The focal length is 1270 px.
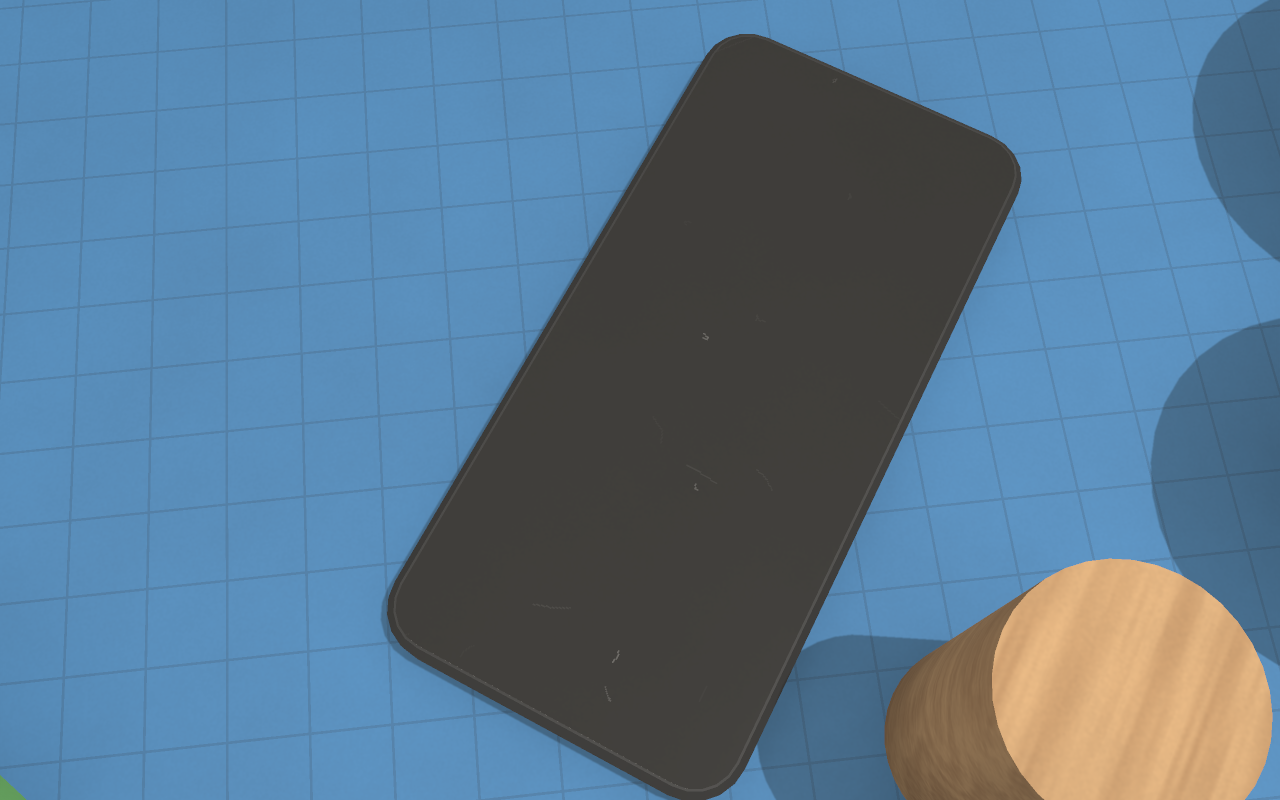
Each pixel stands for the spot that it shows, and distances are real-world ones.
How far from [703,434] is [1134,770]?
0.368 feet

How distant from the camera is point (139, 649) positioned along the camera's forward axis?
252 millimetres

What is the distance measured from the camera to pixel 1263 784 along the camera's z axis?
0.804 feet

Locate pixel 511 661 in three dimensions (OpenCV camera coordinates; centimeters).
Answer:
(-2.5, 5.0, 24.4)

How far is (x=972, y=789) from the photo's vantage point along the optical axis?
0.646 ft

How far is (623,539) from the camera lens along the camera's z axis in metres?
0.252

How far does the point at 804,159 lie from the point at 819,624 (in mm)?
102

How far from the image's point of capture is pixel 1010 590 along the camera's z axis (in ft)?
0.844

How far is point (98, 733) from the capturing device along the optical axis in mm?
247

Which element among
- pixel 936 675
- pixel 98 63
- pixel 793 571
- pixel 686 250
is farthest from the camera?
pixel 98 63

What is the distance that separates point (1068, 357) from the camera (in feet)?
0.900

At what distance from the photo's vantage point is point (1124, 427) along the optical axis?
26.9cm

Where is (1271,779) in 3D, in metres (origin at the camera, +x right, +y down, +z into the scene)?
(0.122, 0.073, 0.246)

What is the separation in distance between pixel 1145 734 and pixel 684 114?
167 mm

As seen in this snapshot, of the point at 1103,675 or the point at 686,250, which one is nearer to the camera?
the point at 1103,675

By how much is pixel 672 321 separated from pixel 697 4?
8.6 cm

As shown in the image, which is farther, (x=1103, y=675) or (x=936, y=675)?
(x=936, y=675)
